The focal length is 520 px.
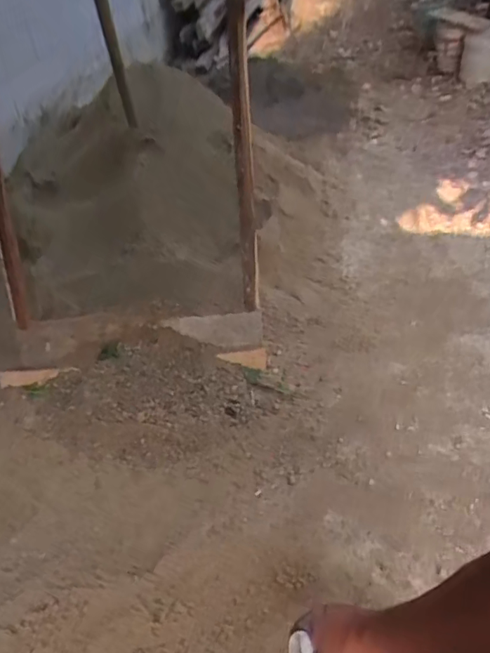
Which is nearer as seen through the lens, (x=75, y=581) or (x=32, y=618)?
(x=32, y=618)

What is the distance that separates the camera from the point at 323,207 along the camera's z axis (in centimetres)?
272.5

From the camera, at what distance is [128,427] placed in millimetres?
1673

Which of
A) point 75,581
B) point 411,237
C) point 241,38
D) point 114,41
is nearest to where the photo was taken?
point 75,581

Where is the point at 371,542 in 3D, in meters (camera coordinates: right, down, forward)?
(0.355, 0.609, 1.459)

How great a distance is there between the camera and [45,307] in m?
1.915

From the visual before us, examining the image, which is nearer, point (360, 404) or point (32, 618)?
point (32, 618)

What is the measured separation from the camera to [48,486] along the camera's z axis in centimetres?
157.9

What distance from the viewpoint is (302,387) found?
6.161ft

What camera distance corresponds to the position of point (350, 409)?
180.8cm

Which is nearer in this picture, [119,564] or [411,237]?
[119,564]

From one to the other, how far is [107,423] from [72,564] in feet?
1.623

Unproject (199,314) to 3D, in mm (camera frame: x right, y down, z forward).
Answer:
(-164, -42, 1874)

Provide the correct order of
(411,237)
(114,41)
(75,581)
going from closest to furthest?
(75,581)
(114,41)
(411,237)

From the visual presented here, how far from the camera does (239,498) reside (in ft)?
5.164

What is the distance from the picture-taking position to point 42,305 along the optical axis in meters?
1.910

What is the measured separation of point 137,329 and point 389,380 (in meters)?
0.947

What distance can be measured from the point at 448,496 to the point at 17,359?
1547mm

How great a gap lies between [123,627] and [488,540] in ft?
3.319

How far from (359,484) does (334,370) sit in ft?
1.535

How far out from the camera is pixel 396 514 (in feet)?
5.015

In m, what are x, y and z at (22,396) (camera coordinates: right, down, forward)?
(-0.776, 0.243, 1.801)

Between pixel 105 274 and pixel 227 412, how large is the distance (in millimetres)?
786
